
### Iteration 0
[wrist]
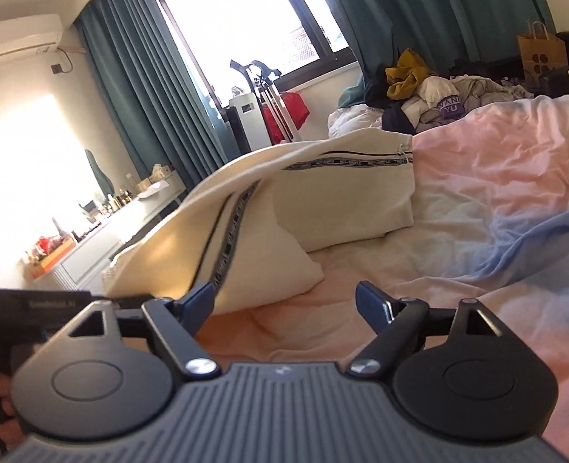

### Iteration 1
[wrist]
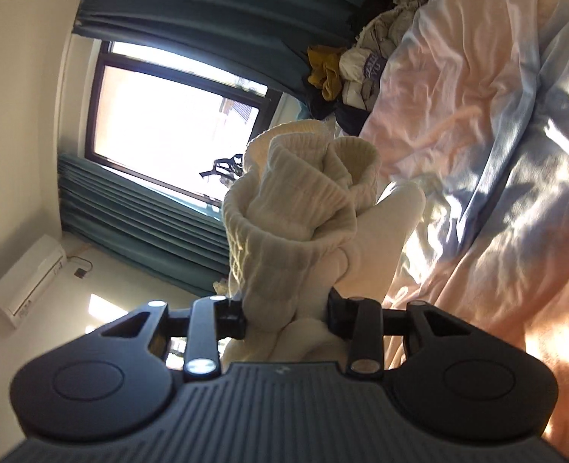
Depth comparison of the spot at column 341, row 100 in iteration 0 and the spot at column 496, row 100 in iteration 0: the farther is the spot at column 341, row 100 in iteration 0.
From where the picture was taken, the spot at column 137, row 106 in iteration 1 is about 1.8 metres away.
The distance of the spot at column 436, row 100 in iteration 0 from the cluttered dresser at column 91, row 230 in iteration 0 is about 1.8 metres.
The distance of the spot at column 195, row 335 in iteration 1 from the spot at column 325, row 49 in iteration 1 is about 1.4 metres.
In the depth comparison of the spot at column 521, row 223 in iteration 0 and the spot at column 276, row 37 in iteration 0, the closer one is the spot at column 521, row 223 in iteration 0.
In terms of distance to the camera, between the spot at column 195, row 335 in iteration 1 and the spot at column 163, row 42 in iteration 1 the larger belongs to the spot at column 163, row 42 in iteration 1.
